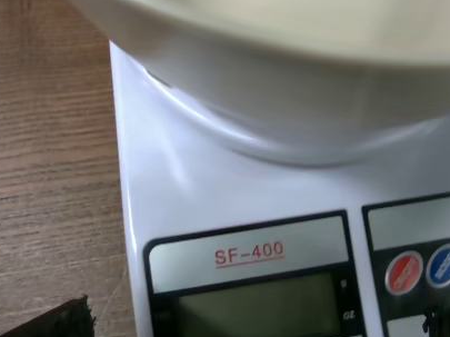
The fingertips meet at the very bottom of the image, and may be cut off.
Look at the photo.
Projected onto the approach axis, the distance from the fingertips to the white scale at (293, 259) comes to 26 millimetres.
The side offset from the fingertips to the white scale works out to 9 millimetres to the right.
